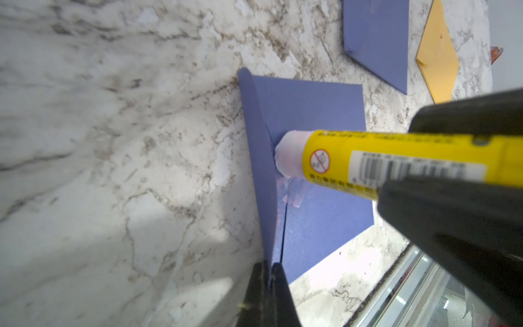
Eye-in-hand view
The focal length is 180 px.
[request] If a card slides sideways across the lens and the yellow envelope at pixel <436, 57> is still visible after the yellow glue stick at pixel <347, 161> is hidden, which side did the card come from, right or left?
[reply] left
[request] In a y-up frame laid over the photo, is the y component of the offset vector from the blue envelope at pixel <313, 217> toward the yellow envelope at pixel <436, 57> negative or positive?
[reply] positive
[request] After a quarter turn clockwise of the image, which of the blue envelope at pixel <313, 217> or the yellow envelope at pixel <436, 57> lies closer to the left edge?
[reply] the blue envelope
[request] With the camera turned upside down around its lens axis, which side of the yellow envelope at pixel <436, 57> would the yellow glue stick at pixel <347, 161> be on, left or right?
[reply] right
